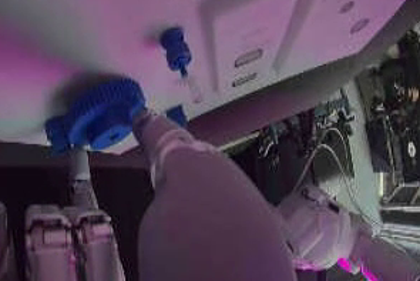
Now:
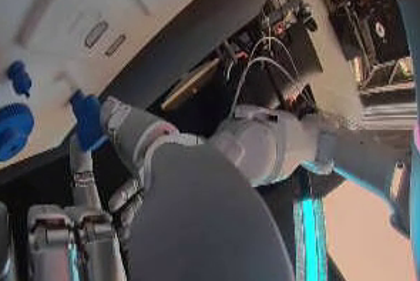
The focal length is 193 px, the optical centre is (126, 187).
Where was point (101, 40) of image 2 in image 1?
[244, 67]
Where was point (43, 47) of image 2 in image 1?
[218, 35]
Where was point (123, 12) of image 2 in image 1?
[272, 52]
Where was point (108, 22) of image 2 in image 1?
[262, 53]
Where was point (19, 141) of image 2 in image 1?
[123, 125]
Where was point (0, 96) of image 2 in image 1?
[138, 56]
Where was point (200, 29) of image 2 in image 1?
[285, 100]
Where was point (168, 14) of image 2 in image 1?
[283, 75]
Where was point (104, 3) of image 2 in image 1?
[274, 34]
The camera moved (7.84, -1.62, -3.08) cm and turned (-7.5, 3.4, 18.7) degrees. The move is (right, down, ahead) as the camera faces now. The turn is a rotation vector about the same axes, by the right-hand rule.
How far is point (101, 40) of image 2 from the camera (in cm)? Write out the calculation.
Match in image 1: (244, 67)
Lens distortion: too large to triangulate
Depth by eye: about 15.2 cm
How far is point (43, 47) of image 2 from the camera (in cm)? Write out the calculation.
Match in image 1: (218, 35)
Lens distortion: too large to triangulate
Depth by eye: about 11.3 cm
